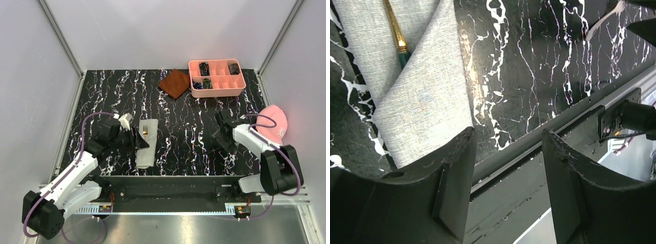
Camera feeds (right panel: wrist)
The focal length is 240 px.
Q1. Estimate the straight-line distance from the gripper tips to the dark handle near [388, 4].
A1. approximately 140 mm

